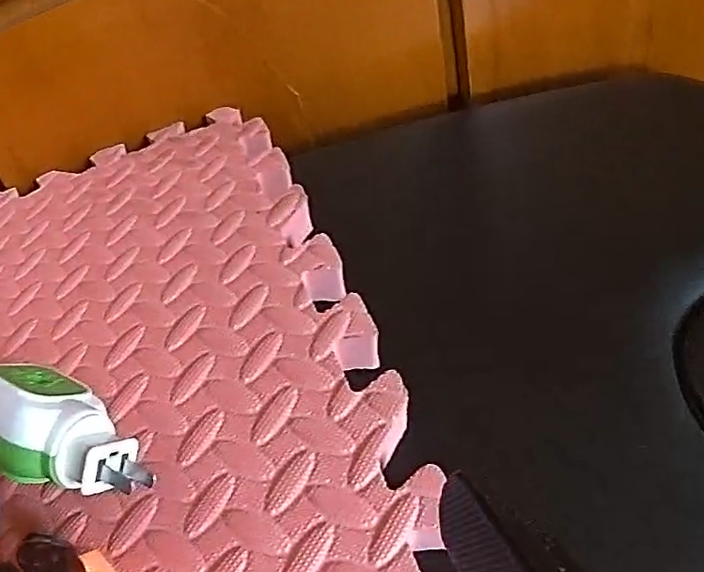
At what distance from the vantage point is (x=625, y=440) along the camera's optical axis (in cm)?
22.6

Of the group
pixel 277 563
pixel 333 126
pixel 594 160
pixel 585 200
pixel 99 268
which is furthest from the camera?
pixel 333 126

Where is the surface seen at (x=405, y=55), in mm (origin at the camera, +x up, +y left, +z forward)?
(179, -48, 431)

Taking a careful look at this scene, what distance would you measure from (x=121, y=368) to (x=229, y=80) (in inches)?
9.42

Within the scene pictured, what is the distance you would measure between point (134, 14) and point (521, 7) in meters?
0.30

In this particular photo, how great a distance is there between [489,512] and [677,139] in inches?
15.02

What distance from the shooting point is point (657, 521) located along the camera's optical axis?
201 millimetres

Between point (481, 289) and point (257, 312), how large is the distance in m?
0.11

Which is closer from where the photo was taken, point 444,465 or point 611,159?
point 444,465

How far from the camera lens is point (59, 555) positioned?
143mm

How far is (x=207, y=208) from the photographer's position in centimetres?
32.6

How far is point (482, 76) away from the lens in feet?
1.50

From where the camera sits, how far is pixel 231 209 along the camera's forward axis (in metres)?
0.32

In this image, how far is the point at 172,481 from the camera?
0.21 m

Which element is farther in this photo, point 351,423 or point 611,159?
point 611,159

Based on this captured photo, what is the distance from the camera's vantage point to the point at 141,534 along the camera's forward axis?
194 mm

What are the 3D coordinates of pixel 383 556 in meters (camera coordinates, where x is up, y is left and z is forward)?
(-0.092, -0.014, 0.184)

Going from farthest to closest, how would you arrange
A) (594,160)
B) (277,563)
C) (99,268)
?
(594,160)
(99,268)
(277,563)

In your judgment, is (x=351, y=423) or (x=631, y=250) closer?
(x=351, y=423)

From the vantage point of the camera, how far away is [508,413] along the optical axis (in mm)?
226

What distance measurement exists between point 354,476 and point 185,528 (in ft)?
0.22

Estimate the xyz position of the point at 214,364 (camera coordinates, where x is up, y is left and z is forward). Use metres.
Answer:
(-0.035, 0.060, 0.248)

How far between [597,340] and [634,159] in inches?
6.59
